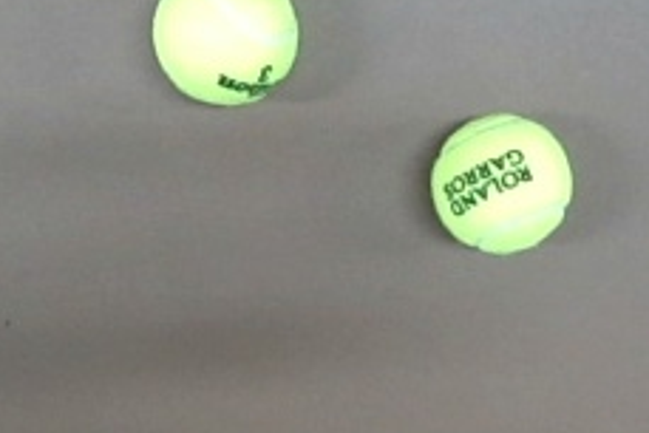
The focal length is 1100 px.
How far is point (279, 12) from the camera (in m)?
0.51
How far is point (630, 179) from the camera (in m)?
0.57
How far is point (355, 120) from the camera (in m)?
0.57
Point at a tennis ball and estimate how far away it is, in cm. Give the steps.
Position in the image: (225, 21)
Endpoints: (154, 32), (296, 32)
Size in pixels = 296 - 154 = 142 px
True size ≈ 6.5 cm
Distance = focal length * true size / size in pixels = 1100 * 6.5 / 142 = 50.4 cm
